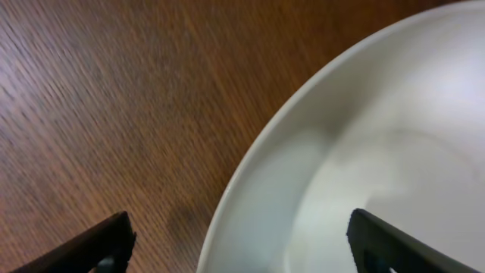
- How far does the hand need to go straight ahead to be even with the white bowl @ x=369, y=144 (centimeters)? Leave out the unit.
= 4.0
- Where does the white bowl @ x=369, y=144 sit laterally compared with the fingertips (centimeters)?
= right 6.5
- If I want the jaws centered on the white bowl @ x=369, y=144 vertically in the wrist view, how far up or down do I go (centimeters)?
= up 1.4
